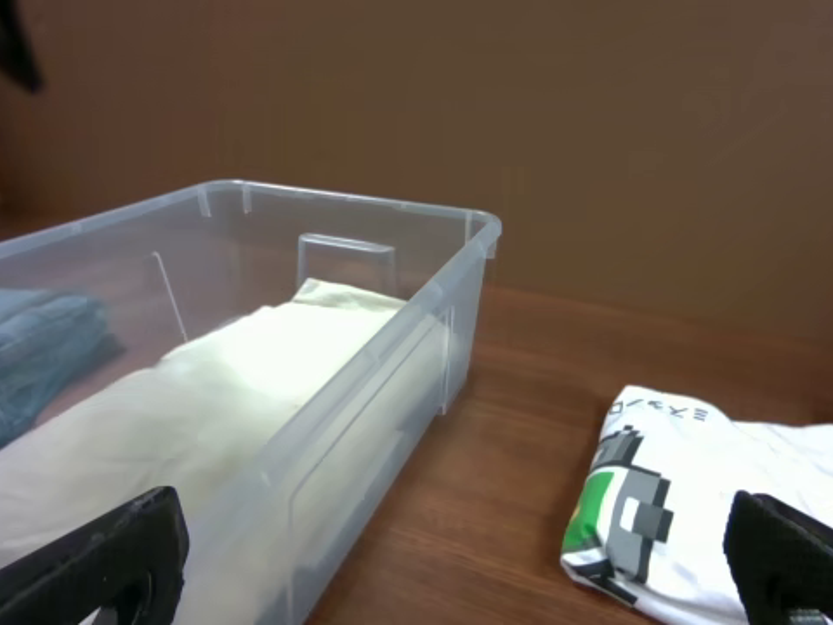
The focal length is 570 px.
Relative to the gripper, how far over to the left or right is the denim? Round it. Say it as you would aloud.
left: twenty-nine centimetres
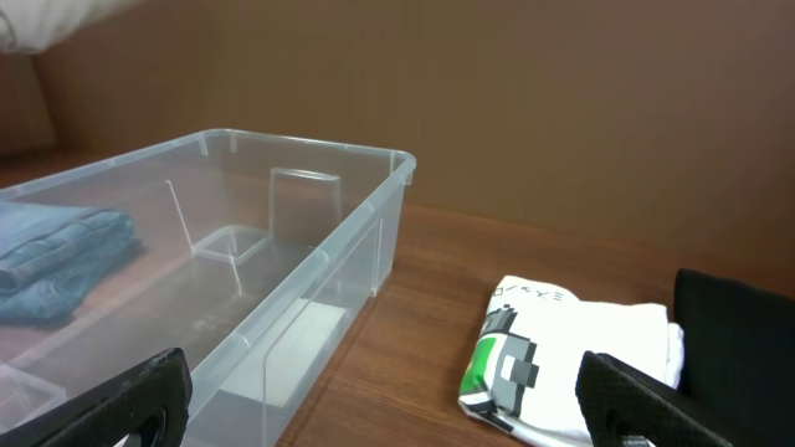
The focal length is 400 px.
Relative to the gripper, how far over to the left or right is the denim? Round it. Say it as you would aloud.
left: thirty centimetres
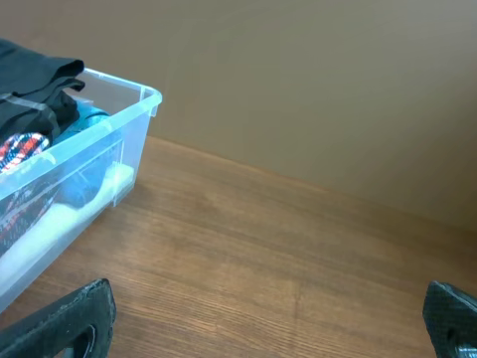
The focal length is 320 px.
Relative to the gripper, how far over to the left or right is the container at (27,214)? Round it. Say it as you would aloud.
left: nineteen centimetres
